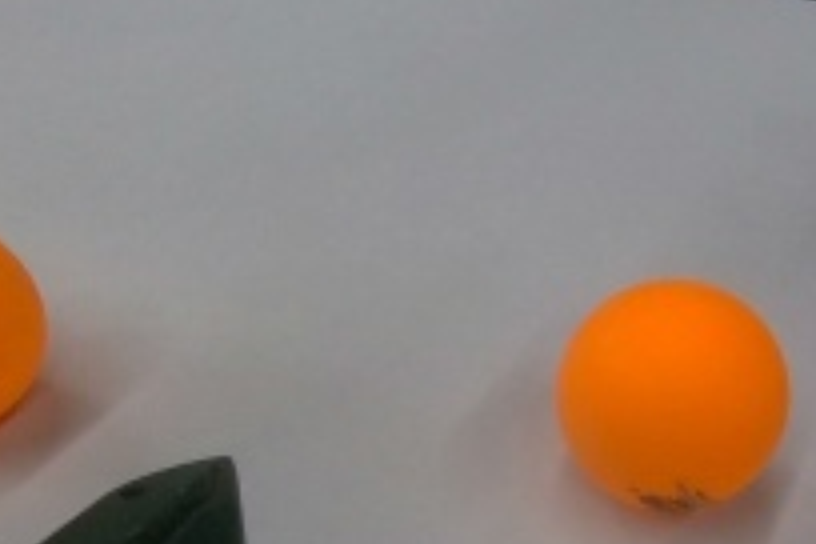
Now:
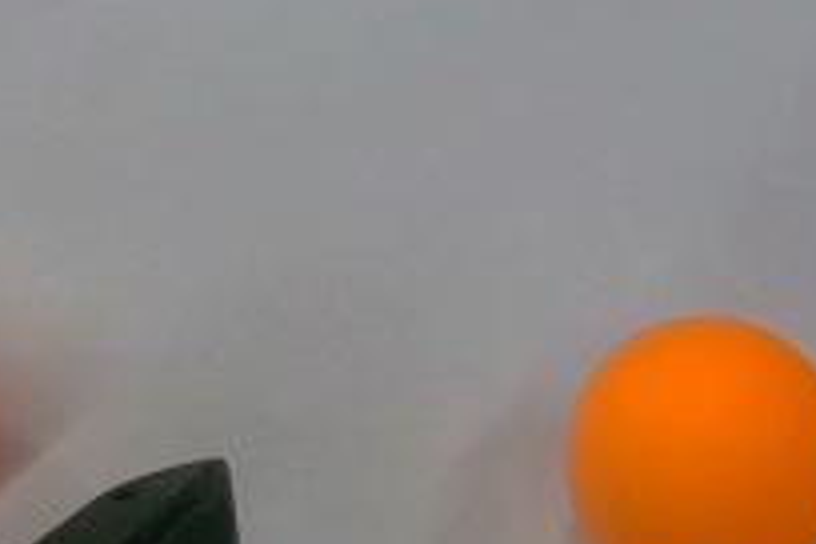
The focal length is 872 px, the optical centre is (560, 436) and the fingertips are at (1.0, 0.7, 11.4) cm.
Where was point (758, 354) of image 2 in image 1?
[719, 311]
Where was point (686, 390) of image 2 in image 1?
[658, 333]
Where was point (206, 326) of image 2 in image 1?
[247, 310]
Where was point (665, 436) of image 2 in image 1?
[641, 370]
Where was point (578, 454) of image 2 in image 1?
[569, 398]
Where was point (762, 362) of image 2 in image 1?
[722, 317]
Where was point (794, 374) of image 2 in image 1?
[746, 323]
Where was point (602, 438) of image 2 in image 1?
[589, 375]
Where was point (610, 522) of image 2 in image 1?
[596, 445]
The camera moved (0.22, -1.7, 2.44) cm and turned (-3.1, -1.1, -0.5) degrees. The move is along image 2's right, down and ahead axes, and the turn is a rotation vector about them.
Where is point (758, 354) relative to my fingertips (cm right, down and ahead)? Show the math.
Same point in image 1: (719, 311)
Lens distortion: small
Without the rotation = (719, 311) rotated by (3.1, 1.1, 0.5) degrees = (739, 263)
Disparity in y = 263 - 354 = -91 px
Pixels from centre = 263 - 436 = -173 px
Depth = (focal length * move down - pixels from centre * move ahead) / disparity = (872 * (-1.7) - (-173) * 2.44) / (-91) = (-1482.4 - (-422.12)) / (-91) = -1060.28 / (-91) = 11.7 cm
Right of the camera = (x - centre x) * depth / focal length = (758 - 560) * 11.7 / 872 = 2.7 cm
Down from the camera = (y - centre y) * depth / focal length = (354 - 436) * 11.7 / 872 = -1.1 cm
From the fingertips = (right, down, depth) - fingertips = (2.7, -1.1, 11.7) - (1.0, 0.7, 11.4) = (1.7, -1.8, 0.3) cm
Would closing now pinch that exact spot? maybe
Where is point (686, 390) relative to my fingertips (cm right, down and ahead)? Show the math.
Same point in image 1: (658, 333)
Lens distortion: small
Without the rotation = (658, 333) rotated by (3.1, 1.1, 0.5) degrees = (677, 285)
Disparity in y = 285 - 390 = -105 px
Pixels from centre = 285 - 436 = -151 px
Depth = (focal length * move down - pixels from centre * move ahead) / disparity = (872 * (-1.7) - (-151) * 2.44) / (-105) = (-1482.4 - (-368.44)) / (-105) = -1113.96 / (-105) = 10.6 cm
Right of the camera = (x - centre x) * depth / focal length = (686 - 560) * 10.6 / 872 = 1.5 cm
Down from the camera = (y - centre y) * depth / focal length = (390 - 436) * 10.6 / 872 = -0.6 cm
From the fingertips = (right, down, depth) - fingertips = (1.5, -0.6, 10.6) - (1.0, 0.7, 11.4) = (0.5, -1.3, -0.8) cm
Would closing now pinch that exact spot? maybe
